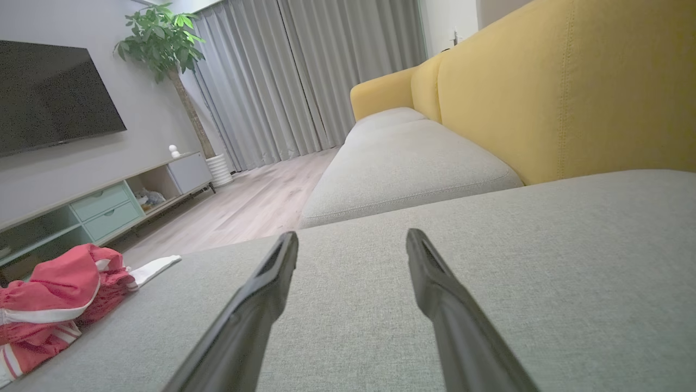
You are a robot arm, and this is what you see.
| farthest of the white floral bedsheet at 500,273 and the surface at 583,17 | Not found. |
| camera depth of the surface at 342,79 (inches) | 136.2 |
| nearer to lens (the surface at 393,308 / the surface at 635,118) | surface at 393,308 |
| the TV cabinet at 97,207 depth (from camera) (inches) | 72.5 |
